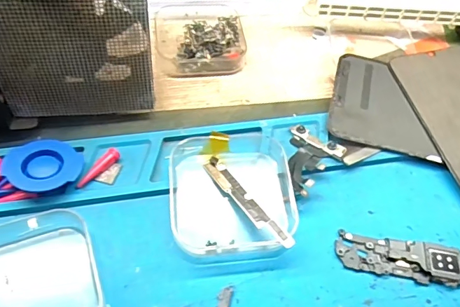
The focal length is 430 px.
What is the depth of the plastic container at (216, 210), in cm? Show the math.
Endpoints: (168, 199), (296, 199)
True size: about 6.6 cm
Size in the image = 296 - 168 = 128 px
Depth = focal length * true size / size in the image = 430 * 6.6 / 128 = 22.2 cm
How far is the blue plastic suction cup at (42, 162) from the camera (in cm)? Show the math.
Endpoints: (1, 175), (83, 155)
True size: about 4.4 cm
Size in the image = sqrt((83 - 1)^2 + (175 - 155)^2) = 84 px
Depth = focal length * true size / size in the image = 430 * 4.4 / 84 = 22.5 cm
